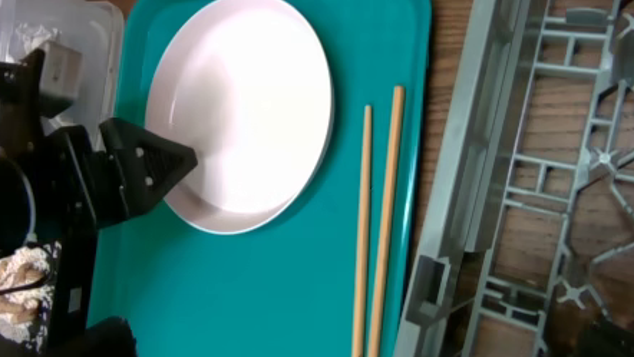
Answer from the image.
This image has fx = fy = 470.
Compute the norm of the vector from pixel [398, 42] to pixel [626, 346]. Use centimeters.
About 26.2 centimetres, straight-line.
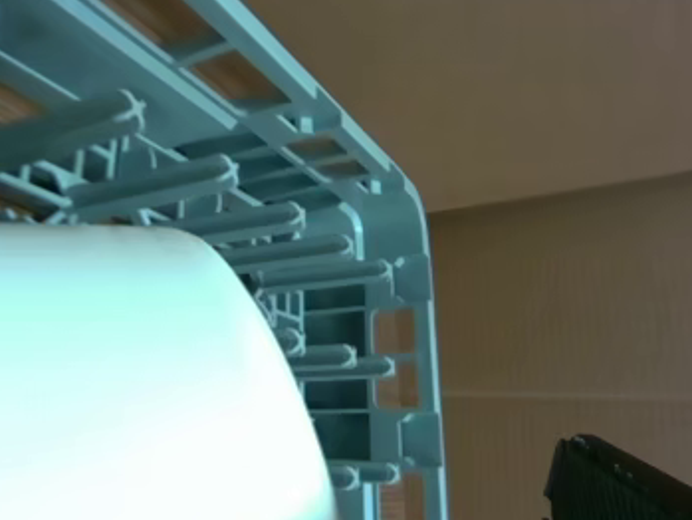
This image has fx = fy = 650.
Compute the norm of the vector from pixel [34, 229] to pixel [193, 185]. Use centimeters.
About 12.3 centimetres, straight-line.
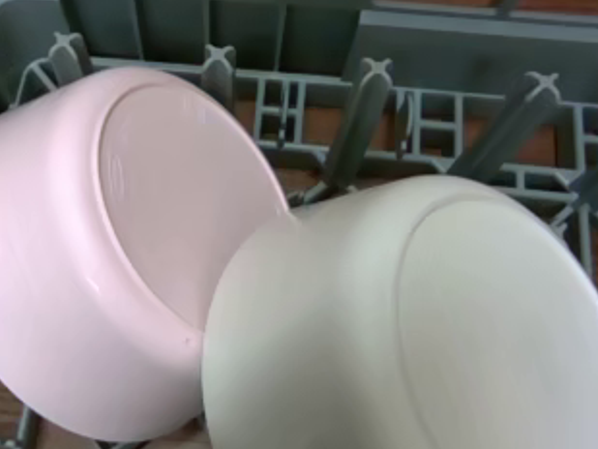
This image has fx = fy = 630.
Compute the norm of the vector from pixel [91, 95] to pixel [142, 136]. Use centimeters.
About 1.7 centimetres, straight-line.
